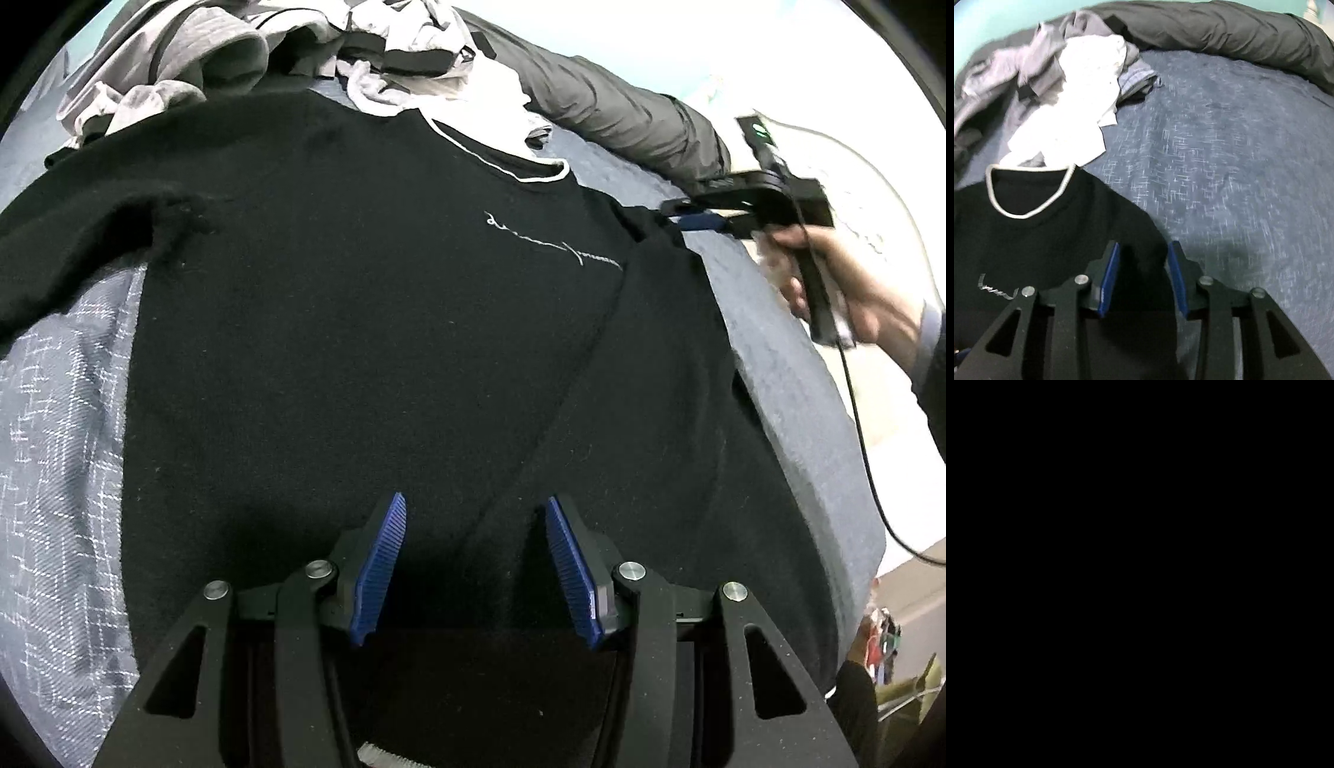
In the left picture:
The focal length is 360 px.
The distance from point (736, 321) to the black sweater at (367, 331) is 52.9cm.
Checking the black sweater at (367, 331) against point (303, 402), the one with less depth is point (303, 402).
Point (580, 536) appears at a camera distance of 9.1cm.
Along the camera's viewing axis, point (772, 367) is 41.2cm out.
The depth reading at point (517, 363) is 15.9cm.
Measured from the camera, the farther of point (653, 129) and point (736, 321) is point (653, 129).
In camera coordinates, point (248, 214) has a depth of 12.5cm.
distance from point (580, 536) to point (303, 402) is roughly 9.1cm
